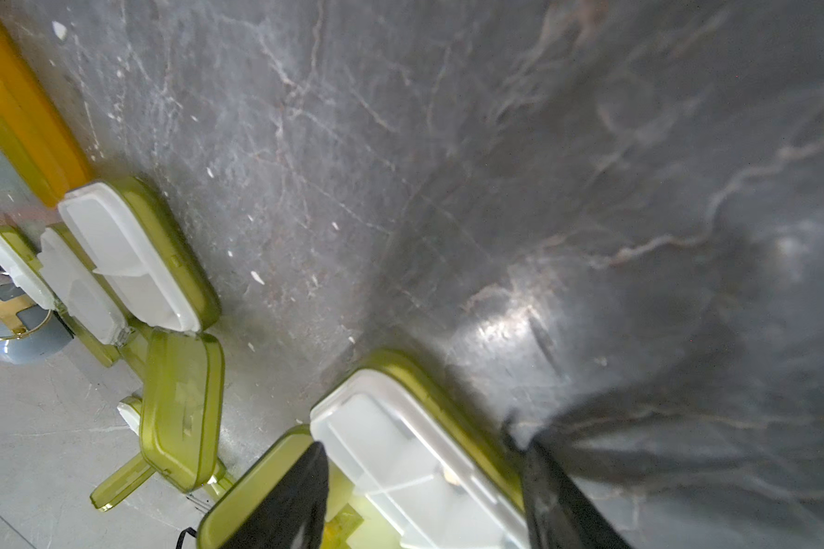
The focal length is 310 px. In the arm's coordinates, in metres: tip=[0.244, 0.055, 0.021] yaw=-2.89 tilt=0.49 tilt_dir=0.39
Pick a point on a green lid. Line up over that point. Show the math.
Green lid: at (183, 366)
Spot straight below the gripper: (432, 455)
Gap right in the picture ≈ -0.141 m
Gap up in the picture ≈ -0.026 m (measured parallel to the ground, though from here the point appears above the landing spot)
Picture right, in the arm's axes = (cos(yaw), sin(yaw)) = (cos(-2.89), sin(-2.89)) = (-0.969, -0.249)
Picture up, in the arm's axes = (-sin(yaw), cos(yaw)) = (0.249, -0.969)
Move = gap right × picture right + gap up × picture up = -0.141 × (-0.969, -0.249) + (-0.026) × (0.249, -0.969) = (0.130, 0.060) m
Target = tip + move = (0.244, 0.055) + (0.130, 0.060) = (0.374, 0.115) m
Distance to move = √(0.130² + 0.060²) = 0.143 m
Already lined up (within 0.02 m)? 0.143 ≥ 0.02, so no
